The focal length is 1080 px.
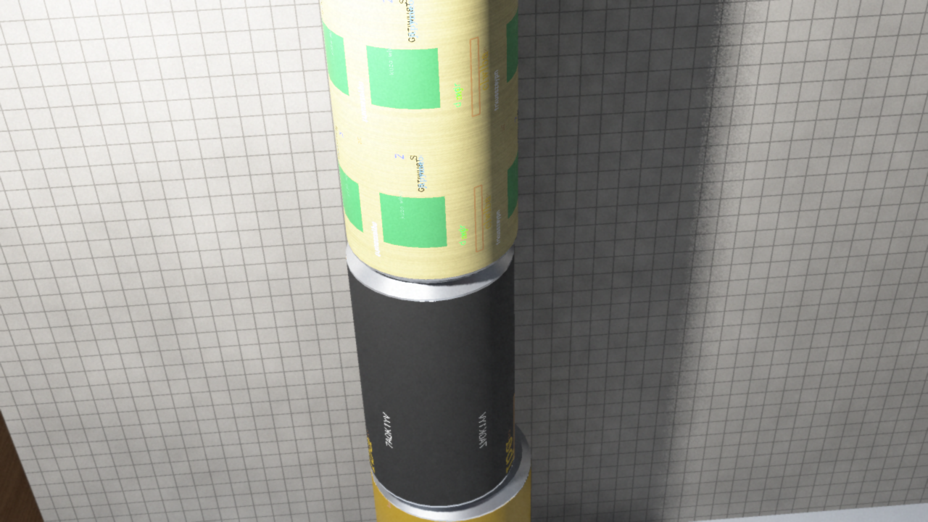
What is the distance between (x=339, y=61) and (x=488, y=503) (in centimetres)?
21.4

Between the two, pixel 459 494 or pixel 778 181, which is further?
pixel 778 181

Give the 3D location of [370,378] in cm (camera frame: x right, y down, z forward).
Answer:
(-3.8, 4.7, 43.7)

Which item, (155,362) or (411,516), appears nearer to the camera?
(411,516)

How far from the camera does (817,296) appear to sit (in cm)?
54.7

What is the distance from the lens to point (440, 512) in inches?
18.52

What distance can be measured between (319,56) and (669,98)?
15.3 cm

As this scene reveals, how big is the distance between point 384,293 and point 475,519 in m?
0.127

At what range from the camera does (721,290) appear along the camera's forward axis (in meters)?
0.540

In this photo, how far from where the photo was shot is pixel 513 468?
48.7 centimetres

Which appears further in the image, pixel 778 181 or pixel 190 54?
pixel 778 181

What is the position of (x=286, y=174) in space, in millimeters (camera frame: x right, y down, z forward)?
(-79, -39, 482)

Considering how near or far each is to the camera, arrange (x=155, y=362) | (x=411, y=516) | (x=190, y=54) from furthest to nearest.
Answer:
(x=155, y=362) > (x=411, y=516) > (x=190, y=54)

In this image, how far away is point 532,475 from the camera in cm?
61.0

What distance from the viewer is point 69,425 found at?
56.2 centimetres

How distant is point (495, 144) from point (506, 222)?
0.036 m

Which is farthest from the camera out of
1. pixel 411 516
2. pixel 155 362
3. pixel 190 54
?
pixel 155 362

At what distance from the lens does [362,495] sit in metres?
0.609

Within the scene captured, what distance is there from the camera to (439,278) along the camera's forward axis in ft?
1.287

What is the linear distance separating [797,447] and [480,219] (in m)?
0.316

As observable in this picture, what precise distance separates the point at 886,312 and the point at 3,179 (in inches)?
17.00

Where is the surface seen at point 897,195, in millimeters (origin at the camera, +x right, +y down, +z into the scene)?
(206, -31, 514)

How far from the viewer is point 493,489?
472mm
